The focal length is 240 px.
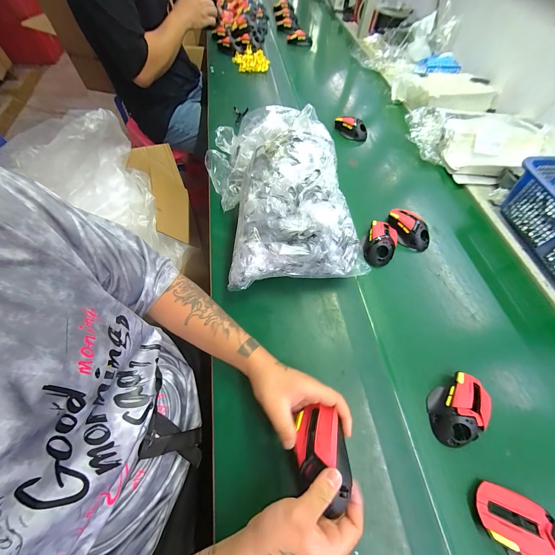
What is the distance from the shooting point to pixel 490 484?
13.15 inches

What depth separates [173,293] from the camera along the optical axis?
1.287 ft

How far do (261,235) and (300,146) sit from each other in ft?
0.61

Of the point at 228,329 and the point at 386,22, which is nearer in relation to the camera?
the point at 228,329

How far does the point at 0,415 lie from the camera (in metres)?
0.18

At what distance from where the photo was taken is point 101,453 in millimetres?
263

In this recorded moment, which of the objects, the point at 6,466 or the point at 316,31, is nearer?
the point at 6,466

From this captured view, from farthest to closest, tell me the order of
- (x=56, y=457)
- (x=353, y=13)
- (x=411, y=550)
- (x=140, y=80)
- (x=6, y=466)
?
1. (x=353, y=13)
2. (x=140, y=80)
3. (x=411, y=550)
4. (x=56, y=457)
5. (x=6, y=466)

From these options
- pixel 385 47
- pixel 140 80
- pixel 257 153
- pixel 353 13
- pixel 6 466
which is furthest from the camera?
pixel 353 13

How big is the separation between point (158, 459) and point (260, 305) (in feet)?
0.92

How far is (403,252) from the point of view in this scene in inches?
21.85

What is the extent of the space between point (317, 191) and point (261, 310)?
246 mm

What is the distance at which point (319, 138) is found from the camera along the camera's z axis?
454 mm

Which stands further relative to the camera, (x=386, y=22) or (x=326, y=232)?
(x=386, y=22)

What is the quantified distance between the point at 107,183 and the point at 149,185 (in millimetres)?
163

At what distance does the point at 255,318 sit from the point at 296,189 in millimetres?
249

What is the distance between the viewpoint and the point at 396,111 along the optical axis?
0.86 m

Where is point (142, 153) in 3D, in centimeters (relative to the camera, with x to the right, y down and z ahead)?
(-52.2, -48.2, 91.9)

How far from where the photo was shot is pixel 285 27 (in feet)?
3.48

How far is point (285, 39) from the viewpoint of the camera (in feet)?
3.42

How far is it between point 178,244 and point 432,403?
2.675 ft

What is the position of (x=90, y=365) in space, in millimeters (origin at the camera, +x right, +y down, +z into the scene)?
(-202, 95, 256)

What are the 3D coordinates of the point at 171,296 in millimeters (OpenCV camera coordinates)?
(-175, 32, 391)
